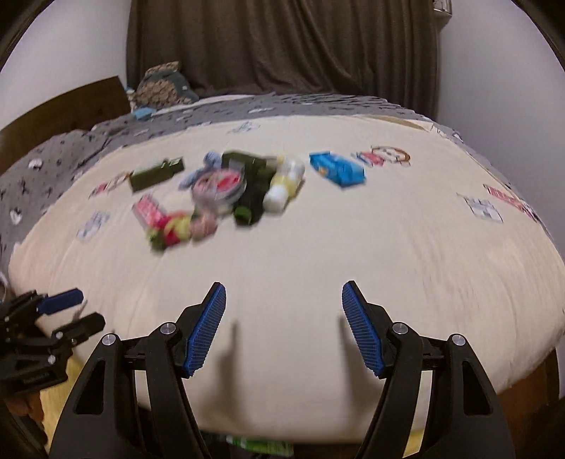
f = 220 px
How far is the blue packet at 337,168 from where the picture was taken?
Around 10.6in.

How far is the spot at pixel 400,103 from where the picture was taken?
Around 50.3in.

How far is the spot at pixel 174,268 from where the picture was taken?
Around 7.3in.

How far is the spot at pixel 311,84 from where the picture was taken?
Around 49.7in.

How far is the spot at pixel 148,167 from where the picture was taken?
Around 12.5in.

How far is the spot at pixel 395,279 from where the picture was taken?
Around 6.2in.

